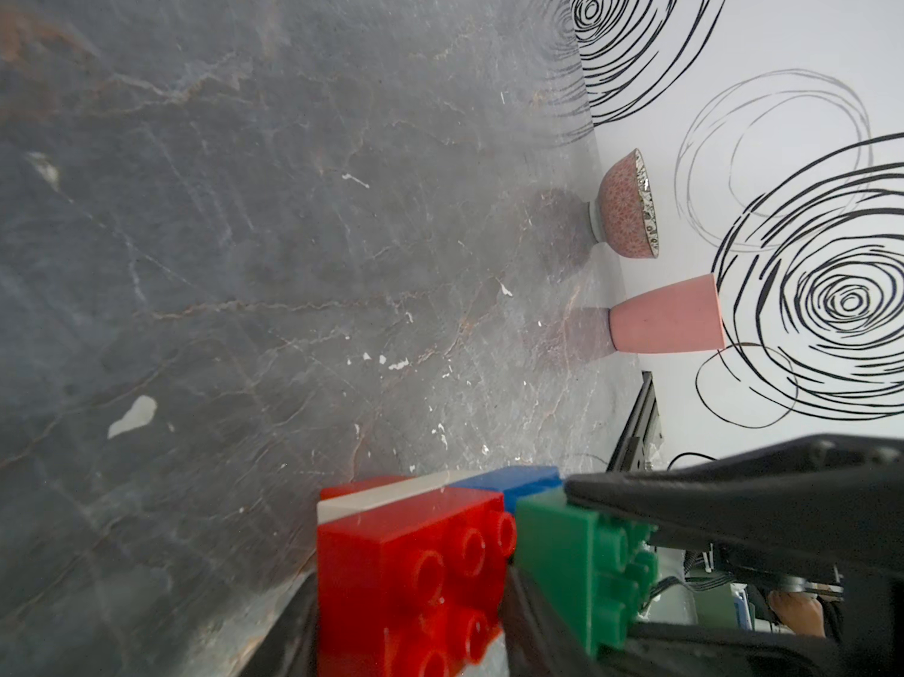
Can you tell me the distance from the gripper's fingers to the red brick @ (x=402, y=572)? 2.8 cm
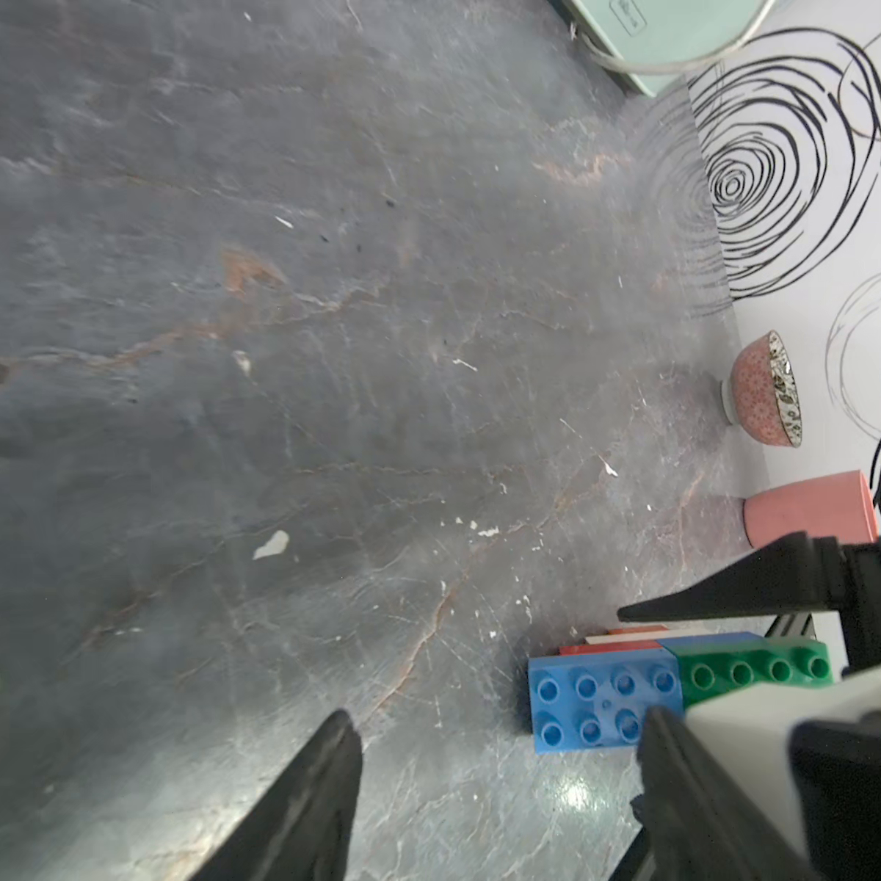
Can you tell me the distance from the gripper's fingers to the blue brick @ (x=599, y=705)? 12.7 cm
